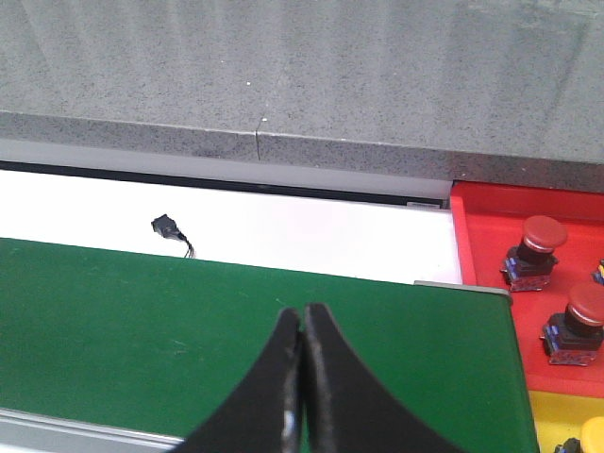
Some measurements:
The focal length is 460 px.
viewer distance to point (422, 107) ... 55.0 centimeters
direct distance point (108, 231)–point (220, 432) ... 51.5 centimeters
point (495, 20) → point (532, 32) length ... 6.3 centimeters
